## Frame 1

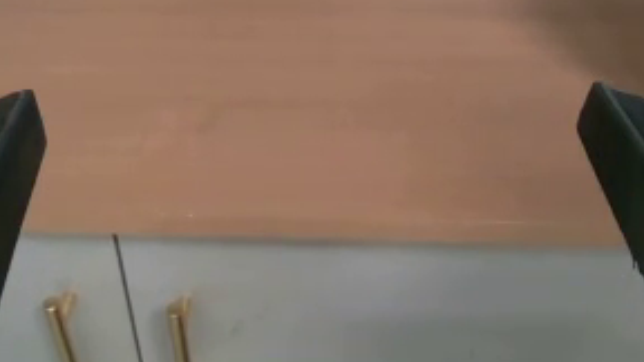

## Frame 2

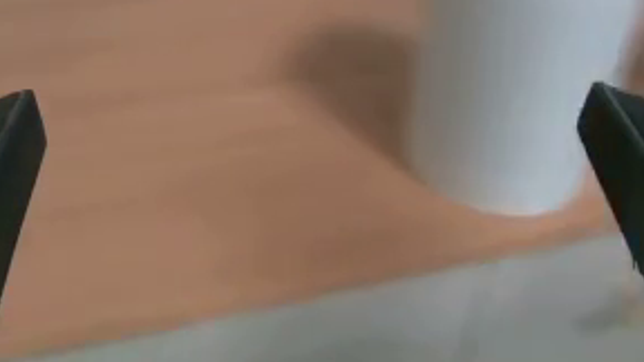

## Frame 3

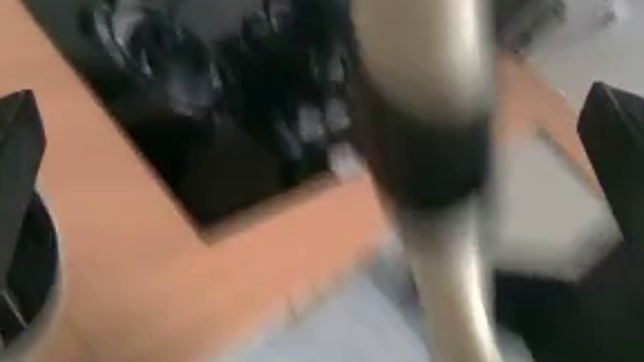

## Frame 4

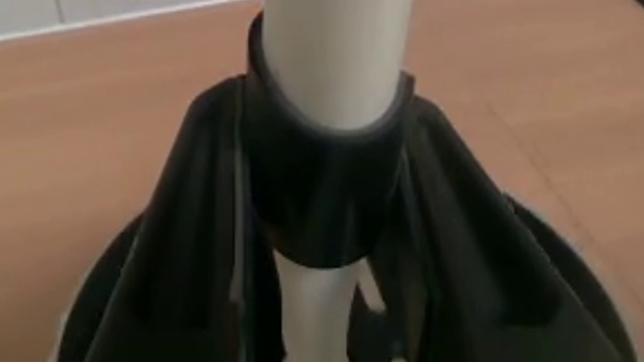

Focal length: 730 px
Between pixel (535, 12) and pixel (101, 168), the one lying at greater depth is pixel (535, 12).
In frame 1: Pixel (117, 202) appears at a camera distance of 426 mm.
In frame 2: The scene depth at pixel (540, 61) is 482 mm.
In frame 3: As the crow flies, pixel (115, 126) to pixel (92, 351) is 222 mm.
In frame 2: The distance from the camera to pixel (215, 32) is 747 mm.
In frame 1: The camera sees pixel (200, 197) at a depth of 432 mm.
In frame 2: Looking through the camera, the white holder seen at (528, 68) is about 485 mm away.
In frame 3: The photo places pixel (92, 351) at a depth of 468 mm.
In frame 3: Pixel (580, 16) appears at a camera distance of 1671 mm.
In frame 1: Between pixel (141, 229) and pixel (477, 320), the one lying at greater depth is pixel (477, 320).
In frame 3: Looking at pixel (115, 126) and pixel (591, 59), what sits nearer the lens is pixel (115, 126).
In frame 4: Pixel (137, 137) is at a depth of 525 mm.
